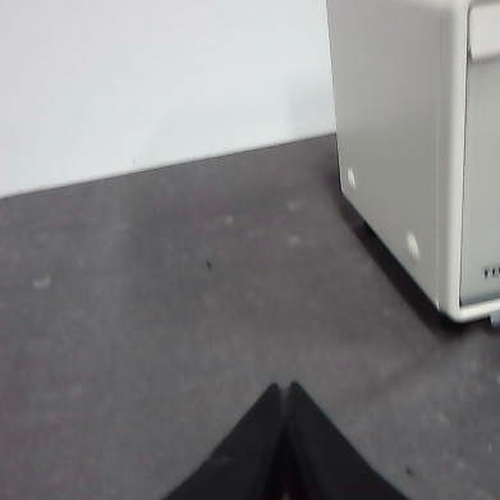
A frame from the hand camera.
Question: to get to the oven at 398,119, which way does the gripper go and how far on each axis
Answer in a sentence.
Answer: I'd say 64 millimeters right, 29 millimeters up and 241 millimeters forward.

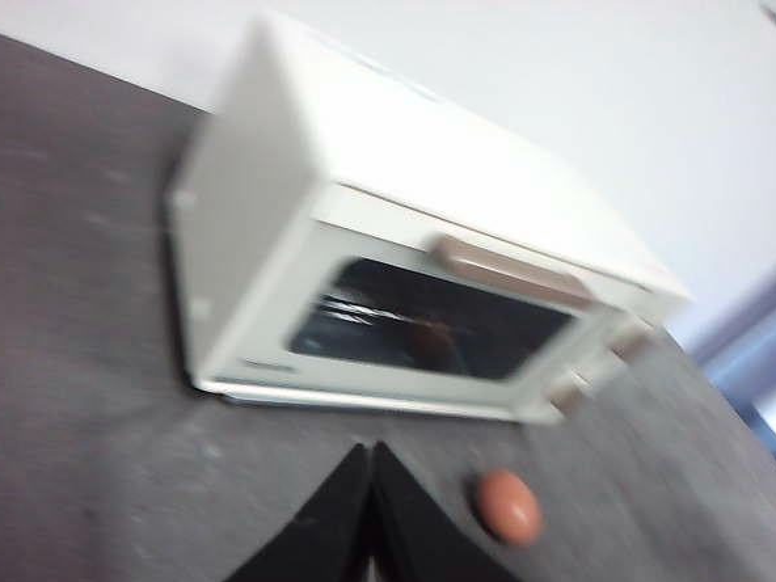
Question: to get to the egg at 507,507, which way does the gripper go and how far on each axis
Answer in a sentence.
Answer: I'd say 105 millimeters right, 233 millimeters down and 279 millimeters forward.

